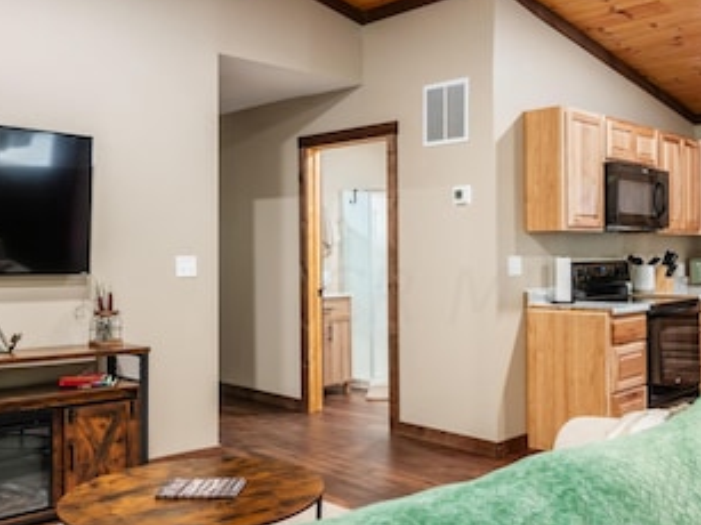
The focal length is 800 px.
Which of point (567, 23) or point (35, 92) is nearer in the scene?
point (35, 92)

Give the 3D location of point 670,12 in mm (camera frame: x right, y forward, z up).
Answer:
(2096, 5052, 1640)

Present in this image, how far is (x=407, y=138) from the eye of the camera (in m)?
5.45

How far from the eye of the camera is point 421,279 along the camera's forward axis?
5.37m

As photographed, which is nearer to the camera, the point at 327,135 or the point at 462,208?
the point at 462,208

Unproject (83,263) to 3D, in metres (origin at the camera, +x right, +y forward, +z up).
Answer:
(-1.38, 4.42, -0.01)

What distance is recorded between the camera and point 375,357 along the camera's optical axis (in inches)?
302

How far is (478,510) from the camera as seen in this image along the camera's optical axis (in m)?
0.92

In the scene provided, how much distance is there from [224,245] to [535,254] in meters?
2.98

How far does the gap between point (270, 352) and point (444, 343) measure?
189 centimetres

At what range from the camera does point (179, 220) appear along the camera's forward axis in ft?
16.0

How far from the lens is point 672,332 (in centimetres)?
502

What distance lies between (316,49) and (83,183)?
1.89 metres

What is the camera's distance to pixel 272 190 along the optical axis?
6.58 metres

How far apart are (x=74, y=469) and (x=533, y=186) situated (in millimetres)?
3039

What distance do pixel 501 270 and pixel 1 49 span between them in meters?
2.95

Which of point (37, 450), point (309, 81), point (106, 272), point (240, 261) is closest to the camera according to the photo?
point (37, 450)

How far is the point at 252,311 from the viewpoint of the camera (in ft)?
22.2

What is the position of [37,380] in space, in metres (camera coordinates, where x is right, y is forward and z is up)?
(-1.59, 4.36, -0.61)

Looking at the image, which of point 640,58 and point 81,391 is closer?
point 81,391

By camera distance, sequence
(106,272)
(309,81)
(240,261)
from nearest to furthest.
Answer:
(106,272)
(309,81)
(240,261)

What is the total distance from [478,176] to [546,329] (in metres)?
1.05

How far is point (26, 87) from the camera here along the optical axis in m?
4.38
